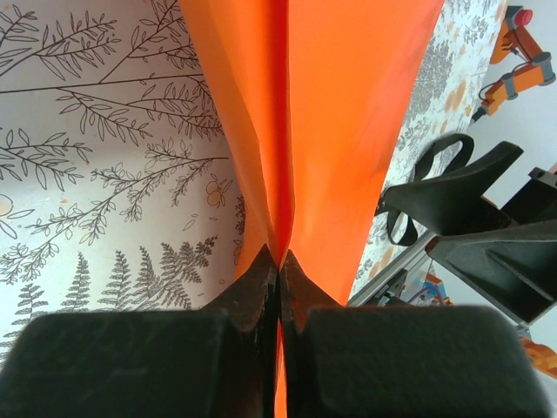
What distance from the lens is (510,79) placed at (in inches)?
24.29

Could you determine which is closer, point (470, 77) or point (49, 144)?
point (49, 144)

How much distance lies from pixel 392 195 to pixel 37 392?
29.2cm

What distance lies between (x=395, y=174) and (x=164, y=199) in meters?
0.321

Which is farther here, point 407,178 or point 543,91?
point 543,91

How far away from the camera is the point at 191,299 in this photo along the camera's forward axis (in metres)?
0.224

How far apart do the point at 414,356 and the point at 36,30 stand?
5.83 inches

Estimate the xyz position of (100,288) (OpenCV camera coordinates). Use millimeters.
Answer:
(-88, 40, 170)

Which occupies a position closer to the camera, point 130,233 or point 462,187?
point 130,233

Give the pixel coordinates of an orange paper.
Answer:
(348,104)

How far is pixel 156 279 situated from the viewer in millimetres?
195

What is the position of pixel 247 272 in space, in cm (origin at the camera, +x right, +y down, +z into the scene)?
(-0.9, 2.0, 10.9)

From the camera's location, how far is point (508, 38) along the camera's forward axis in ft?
1.979

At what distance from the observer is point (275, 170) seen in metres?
0.158

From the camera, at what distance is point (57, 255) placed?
0.149 metres

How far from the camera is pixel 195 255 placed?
0.697ft

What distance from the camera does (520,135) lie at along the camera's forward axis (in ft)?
2.068

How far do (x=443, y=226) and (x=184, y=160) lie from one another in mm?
243
